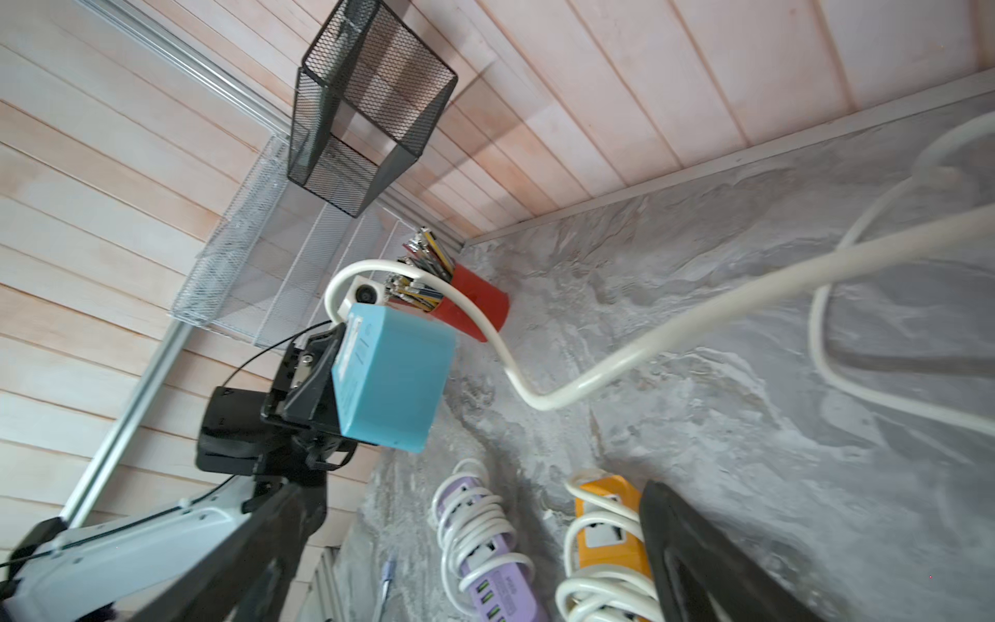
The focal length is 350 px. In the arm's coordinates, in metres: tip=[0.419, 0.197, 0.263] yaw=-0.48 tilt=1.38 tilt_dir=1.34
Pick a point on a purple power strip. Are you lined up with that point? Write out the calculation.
Purple power strip: pixel (502, 597)
Where the gripper would land if it went straight down: (810, 607)
Error right in the image ≈ -0.215 m
Error up in the image ≈ 0.021 m
Image right, in the arm's axes = (cos(yaw), sin(yaw)) = (cos(-0.48), sin(-0.48)) = (0.887, -0.462)
Image up, in the arm's axes = (-sin(yaw), cos(yaw)) = (0.462, 0.887)
Move = error right × image right + error up × image up = -0.215 × (0.887, -0.462) + 0.021 × (0.462, 0.887) = (-0.181, 0.118) m
Target = tip + move = (0.419, 0.197) + (-0.181, 0.118) = (0.238, 0.315) m
Distance to move = √((-0.181)² + 0.118²) = 0.216 m
Lined up (within 0.02 m)? 0.216 ≥ 0.02, so no
